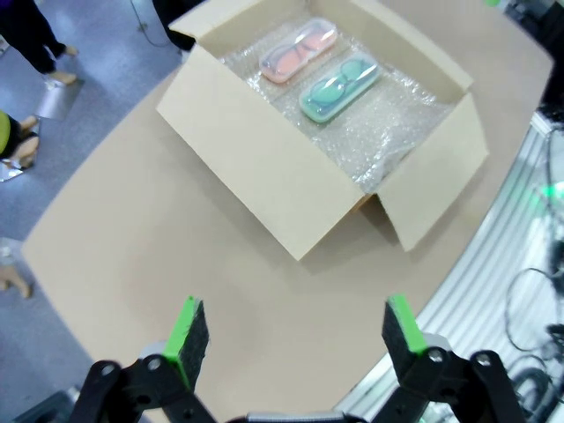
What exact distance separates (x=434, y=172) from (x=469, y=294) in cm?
34.9

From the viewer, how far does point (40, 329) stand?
1269 millimetres

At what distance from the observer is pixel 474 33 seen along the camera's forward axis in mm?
560

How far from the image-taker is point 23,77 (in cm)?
162.4

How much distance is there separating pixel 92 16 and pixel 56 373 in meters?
2.36

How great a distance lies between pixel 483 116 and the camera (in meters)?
0.51

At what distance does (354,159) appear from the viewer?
0.48 metres

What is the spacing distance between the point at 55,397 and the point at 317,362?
60.15 inches

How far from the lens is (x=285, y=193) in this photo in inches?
16.55

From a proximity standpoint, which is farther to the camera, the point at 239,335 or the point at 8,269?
the point at 8,269

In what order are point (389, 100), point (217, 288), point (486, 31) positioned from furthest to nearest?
point (486, 31), point (389, 100), point (217, 288)

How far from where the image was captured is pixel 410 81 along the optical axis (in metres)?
0.50

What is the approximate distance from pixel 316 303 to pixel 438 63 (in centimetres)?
42.5

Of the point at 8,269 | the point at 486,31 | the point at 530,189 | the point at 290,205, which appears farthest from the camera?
the point at 8,269

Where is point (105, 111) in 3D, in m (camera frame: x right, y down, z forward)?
(-0.979, -0.583, 1.521)

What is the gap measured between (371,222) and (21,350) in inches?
75.41

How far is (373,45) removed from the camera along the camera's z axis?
1.639 feet

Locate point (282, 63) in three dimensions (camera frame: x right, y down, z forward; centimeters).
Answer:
(0.1, -26.3, 50.5)

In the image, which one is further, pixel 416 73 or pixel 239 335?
pixel 416 73

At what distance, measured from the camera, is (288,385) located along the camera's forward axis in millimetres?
431

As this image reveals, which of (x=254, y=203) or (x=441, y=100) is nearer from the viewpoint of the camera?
(x=254, y=203)

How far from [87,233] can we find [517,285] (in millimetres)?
904

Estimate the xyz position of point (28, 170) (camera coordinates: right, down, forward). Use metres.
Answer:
(-1.507, -0.274, 1.464)
